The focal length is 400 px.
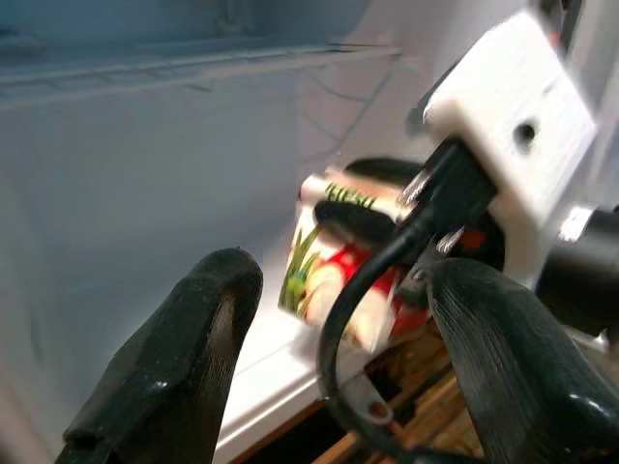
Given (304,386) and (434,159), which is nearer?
(434,159)

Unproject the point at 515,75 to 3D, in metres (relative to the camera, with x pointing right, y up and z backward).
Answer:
(0.052, 0.041, -0.099)

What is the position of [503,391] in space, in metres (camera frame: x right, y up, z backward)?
(0.033, -0.027, -0.068)

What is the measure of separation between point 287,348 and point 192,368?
9.25 inches

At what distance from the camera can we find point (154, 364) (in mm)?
60

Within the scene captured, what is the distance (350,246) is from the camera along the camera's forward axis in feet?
0.53

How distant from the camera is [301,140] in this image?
1.373 feet

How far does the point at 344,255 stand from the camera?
16.3cm

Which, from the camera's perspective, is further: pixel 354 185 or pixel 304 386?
pixel 304 386

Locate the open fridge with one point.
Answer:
(146,184)

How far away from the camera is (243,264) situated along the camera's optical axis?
0.09 metres

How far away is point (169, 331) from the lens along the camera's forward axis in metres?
0.07

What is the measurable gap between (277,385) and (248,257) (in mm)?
191

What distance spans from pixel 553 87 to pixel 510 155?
0.077ft

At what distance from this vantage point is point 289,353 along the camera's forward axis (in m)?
0.28

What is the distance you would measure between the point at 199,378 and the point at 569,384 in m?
0.06

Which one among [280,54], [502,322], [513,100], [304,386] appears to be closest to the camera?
[502,322]

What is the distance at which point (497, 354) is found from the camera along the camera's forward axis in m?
0.07
